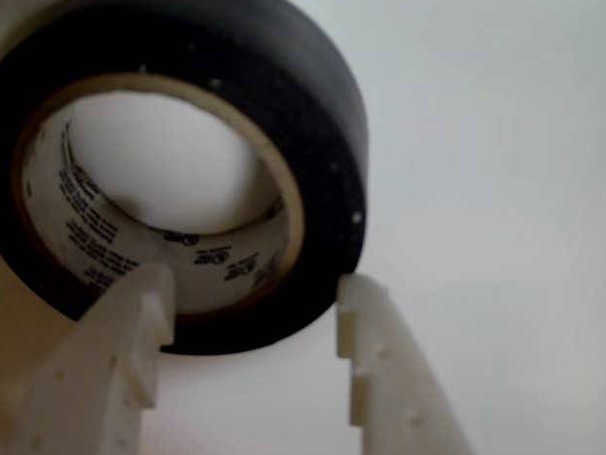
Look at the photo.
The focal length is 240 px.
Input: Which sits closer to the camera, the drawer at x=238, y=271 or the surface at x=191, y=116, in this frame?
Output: I can't tell, because I don't see any drawer.
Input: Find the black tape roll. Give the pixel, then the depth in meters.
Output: x=327, y=137, 0.079 m
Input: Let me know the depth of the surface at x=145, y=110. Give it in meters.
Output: approximately 0.107 m
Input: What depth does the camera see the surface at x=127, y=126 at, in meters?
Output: approximately 0.110 m
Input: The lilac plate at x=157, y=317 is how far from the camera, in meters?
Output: There isn't a lilac plate in this view.
